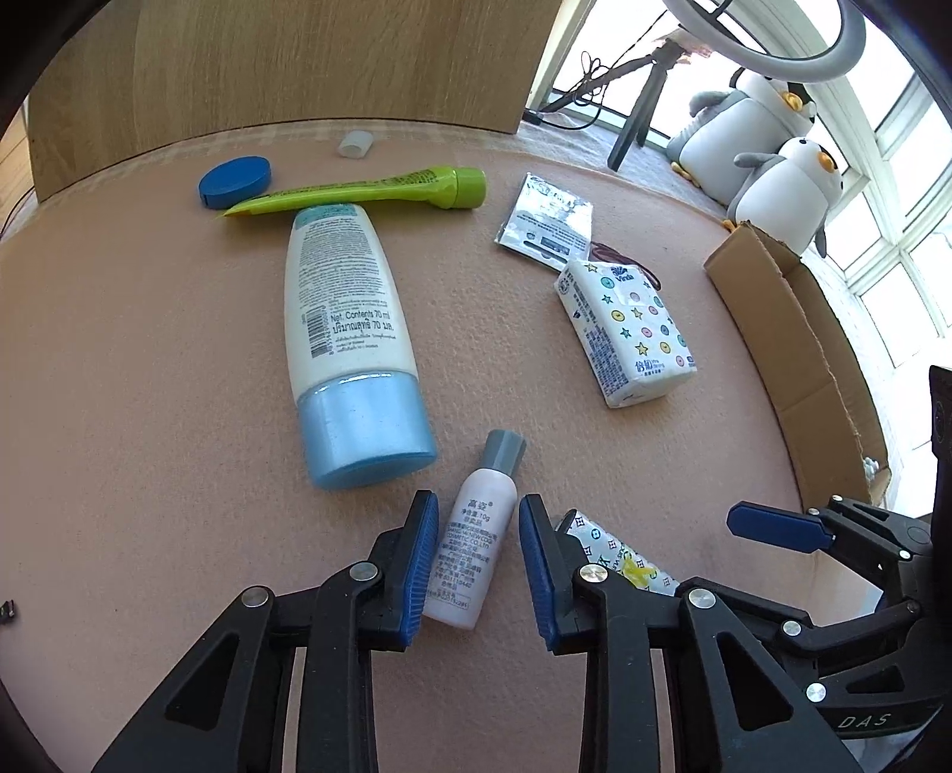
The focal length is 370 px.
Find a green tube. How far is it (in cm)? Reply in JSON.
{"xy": [444, 186], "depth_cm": 17.7}
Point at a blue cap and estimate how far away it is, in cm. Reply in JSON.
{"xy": [365, 425], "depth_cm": 10.6}
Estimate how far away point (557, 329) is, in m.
0.183
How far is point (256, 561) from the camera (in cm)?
10.3
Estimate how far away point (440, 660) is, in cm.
10.6
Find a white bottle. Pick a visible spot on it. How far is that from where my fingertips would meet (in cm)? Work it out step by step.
Where the fingertips would meet: at (477, 500), depth ~ 13.1 cm
White bottle: at (470, 543), depth ~ 11.1 cm
Ahead = object depth - fingertip depth = 11.1 - 13.1 = -2.0 cm
Right of the fingertips ~ -0.2 cm
Down from the fingertips ~ 0.9 cm
Straight-line distance = sqrt(ahead**2 + right**2 + down**2) = sqrt((-2.0)**2 + (-0.2)**2 + 0.9**2) = 2.2 cm
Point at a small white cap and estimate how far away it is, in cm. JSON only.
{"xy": [355, 146], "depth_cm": 19.9}
